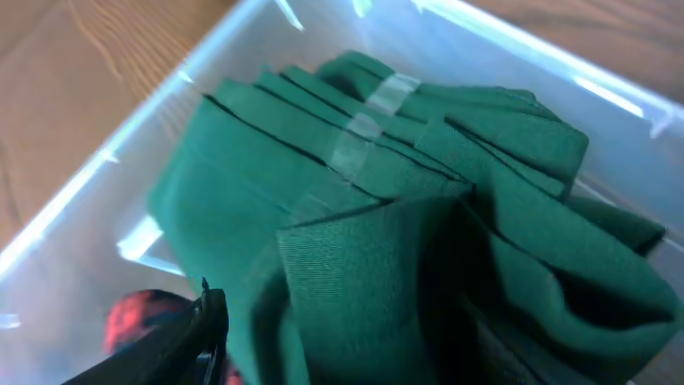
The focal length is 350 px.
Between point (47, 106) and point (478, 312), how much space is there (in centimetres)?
57.2

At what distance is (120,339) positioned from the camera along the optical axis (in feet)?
0.568

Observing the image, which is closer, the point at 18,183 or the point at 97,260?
the point at 97,260

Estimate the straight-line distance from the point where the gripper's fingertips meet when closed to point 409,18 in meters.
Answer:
0.110

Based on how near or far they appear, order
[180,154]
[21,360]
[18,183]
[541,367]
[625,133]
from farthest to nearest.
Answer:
[18,183] → [21,360] → [180,154] → [625,133] → [541,367]

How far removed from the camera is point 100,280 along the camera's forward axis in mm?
193

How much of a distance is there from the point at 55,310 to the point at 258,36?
18.2 cm

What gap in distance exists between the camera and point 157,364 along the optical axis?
2.38 inches

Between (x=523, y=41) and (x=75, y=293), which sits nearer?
(x=523, y=41)

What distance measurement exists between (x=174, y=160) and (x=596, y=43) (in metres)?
0.272

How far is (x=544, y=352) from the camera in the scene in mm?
67

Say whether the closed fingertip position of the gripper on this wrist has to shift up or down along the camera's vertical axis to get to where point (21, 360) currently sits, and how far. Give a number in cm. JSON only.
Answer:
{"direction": "down", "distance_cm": 5.4}

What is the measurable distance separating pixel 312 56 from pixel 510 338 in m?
0.159

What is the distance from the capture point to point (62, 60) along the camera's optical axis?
1.554 ft

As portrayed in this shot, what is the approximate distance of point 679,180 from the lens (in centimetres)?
9.3

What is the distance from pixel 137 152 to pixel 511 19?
26.6 cm

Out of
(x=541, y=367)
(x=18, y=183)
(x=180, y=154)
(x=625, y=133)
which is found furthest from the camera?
(x=18, y=183)

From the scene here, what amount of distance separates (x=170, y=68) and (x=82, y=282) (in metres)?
0.272

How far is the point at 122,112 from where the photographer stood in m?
0.387

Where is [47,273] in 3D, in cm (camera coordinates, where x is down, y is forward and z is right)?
(4.1, 17.2, -14.6)

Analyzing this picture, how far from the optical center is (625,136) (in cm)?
9.5

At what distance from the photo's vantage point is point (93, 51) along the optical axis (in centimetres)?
45.1

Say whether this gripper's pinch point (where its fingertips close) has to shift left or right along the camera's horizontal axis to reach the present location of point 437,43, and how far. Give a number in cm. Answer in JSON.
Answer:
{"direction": "right", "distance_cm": 3.7}

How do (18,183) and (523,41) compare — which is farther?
(18,183)

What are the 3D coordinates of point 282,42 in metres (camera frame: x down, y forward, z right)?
(-0.073, 0.171, -0.028)

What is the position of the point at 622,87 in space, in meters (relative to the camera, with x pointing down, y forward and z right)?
(-0.027, 0.089, 0.074)

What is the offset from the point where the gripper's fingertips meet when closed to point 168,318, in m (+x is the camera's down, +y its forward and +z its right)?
(0.030, 0.081, -0.087)
